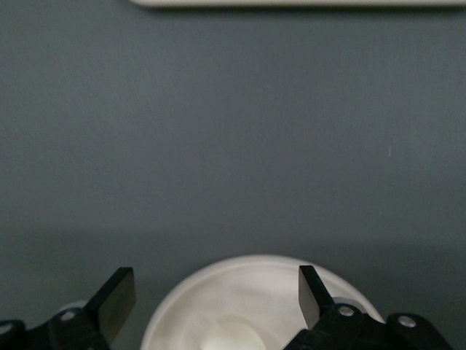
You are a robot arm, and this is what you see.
The side-to-side move that centers the gripper on the bun located at (231, 337) is 0.7 centimetres to the right.
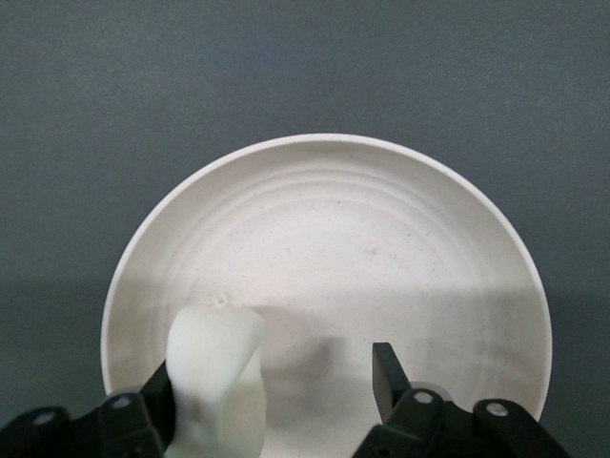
The side-to-side move that centers the gripper on the plate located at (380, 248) is 4.6 centimetres to the right.
